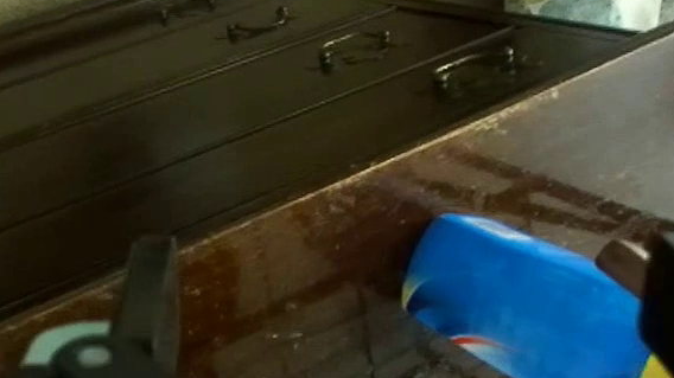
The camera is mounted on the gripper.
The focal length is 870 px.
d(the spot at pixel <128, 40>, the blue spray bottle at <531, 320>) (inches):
27
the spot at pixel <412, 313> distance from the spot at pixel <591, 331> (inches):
4
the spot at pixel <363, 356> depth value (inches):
21
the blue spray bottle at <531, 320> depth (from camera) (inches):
18
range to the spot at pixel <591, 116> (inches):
24
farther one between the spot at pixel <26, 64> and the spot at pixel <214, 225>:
spot at pixel <26, 64>
